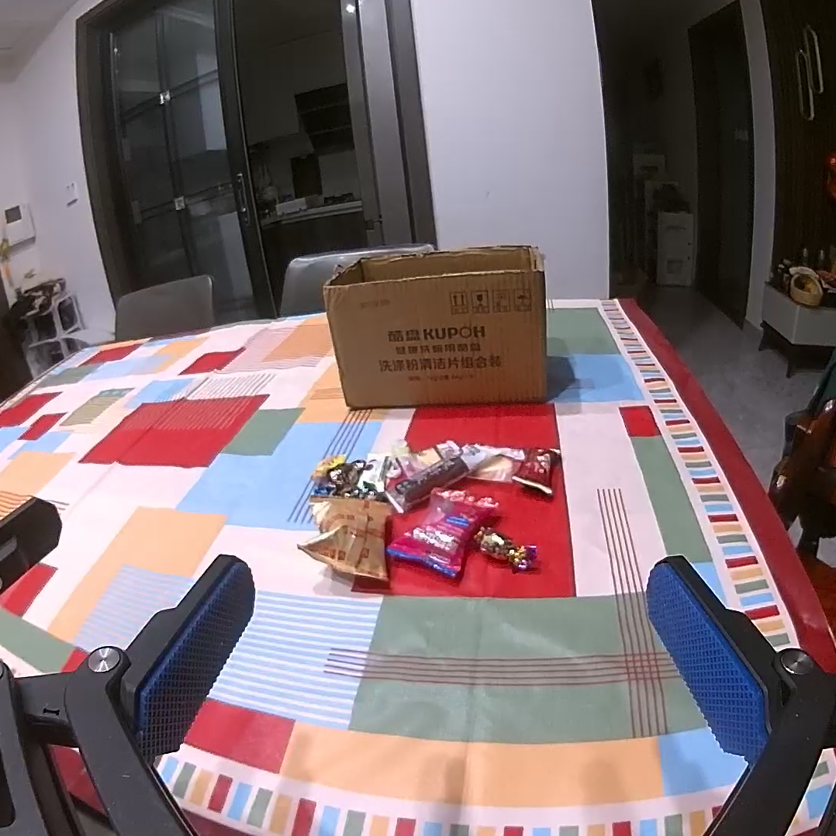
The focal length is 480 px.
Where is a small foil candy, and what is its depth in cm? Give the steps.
Pixel: (510, 548)
Opposite edges: (478, 540), (535, 564)
Size in pixels = √((535 − 478)² + (564 − 540)²) = 62 px
Real size ≈ 4.4 cm
Depth = focal length × real size ÷ size in pixels = 480 × 4.4 ÷ 62 = 34.1 cm
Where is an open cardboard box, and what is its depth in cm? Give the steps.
Pixel: (440, 331)
Opposite edges: (329, 331), (546, 322)
Size in pixels = √((546 − 329)² + (331 − 322)²) = 217 px
Real size ≈ 23.2 cm
Depth = focal length × real size ÷ size in pixels = 480 × 23.2 ÷ 217 = 51.3 cm
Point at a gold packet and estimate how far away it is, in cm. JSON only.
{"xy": [351, 540], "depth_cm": 32.4}
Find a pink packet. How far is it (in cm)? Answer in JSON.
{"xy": [437, 540], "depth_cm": 33.4}
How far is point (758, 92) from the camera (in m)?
1.76
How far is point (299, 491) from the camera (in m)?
0.43
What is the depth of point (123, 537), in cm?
38.1
